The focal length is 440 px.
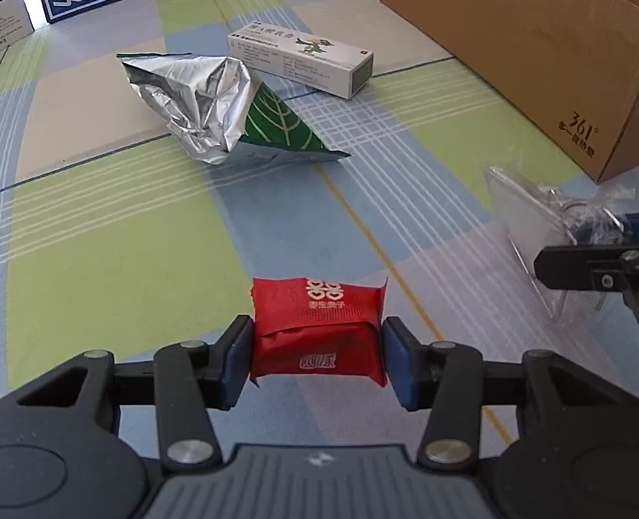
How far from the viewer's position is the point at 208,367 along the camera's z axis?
0.350 ft

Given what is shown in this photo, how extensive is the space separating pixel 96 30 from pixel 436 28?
0.391 metres

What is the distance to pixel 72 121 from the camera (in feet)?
1.049

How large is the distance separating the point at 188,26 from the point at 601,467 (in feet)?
1.637

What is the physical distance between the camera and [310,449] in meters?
0.064

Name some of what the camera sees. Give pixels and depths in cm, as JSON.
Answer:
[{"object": "white medicine box", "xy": [302, 59], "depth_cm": 31.9}, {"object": "open cardboard box", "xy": [565, 32], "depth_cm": 23.6}, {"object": "red snack packet", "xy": [317, 327], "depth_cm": 14.5}]

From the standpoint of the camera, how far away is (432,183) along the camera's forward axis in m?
0.270

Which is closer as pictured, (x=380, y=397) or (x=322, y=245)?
(x=380, y=397)

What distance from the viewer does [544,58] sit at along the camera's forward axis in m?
0.266

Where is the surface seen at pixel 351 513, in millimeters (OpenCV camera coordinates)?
(4, 34, 51)

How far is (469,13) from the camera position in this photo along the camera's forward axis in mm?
320

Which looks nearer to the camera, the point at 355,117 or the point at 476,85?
the point at 355,117

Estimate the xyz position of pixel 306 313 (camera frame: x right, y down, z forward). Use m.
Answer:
(-0.005, 0.018, 0.149)

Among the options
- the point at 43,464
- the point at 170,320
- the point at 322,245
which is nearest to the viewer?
the point at 43,464

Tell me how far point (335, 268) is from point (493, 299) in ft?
0.281

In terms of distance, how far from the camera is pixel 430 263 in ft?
0.766

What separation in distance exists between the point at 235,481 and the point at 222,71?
0.873 ft

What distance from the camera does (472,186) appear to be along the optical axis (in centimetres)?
26.8
